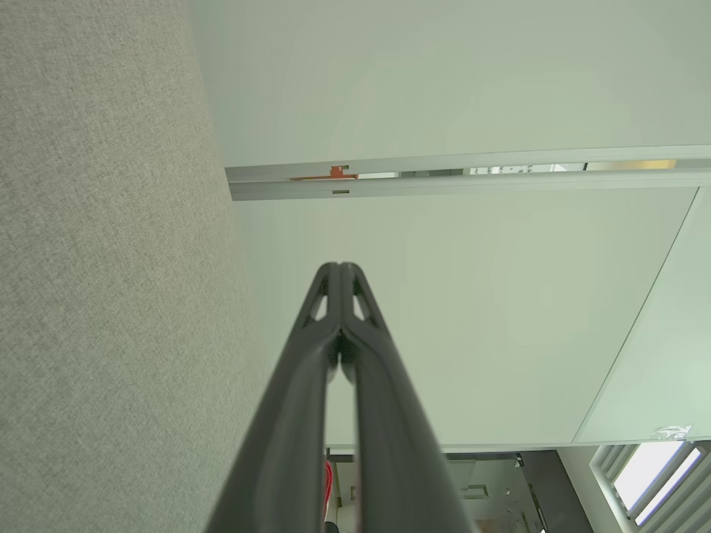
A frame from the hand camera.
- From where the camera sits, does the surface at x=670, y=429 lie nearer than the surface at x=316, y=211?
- No
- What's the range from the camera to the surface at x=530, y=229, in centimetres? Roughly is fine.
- 80 cm
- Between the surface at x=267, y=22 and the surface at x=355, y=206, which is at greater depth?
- The surface at x=355, y=206
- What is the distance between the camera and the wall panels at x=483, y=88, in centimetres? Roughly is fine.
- 64 cm
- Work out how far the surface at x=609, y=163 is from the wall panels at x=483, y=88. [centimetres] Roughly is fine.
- 29 cm
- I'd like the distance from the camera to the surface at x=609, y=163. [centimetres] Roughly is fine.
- 71 cm
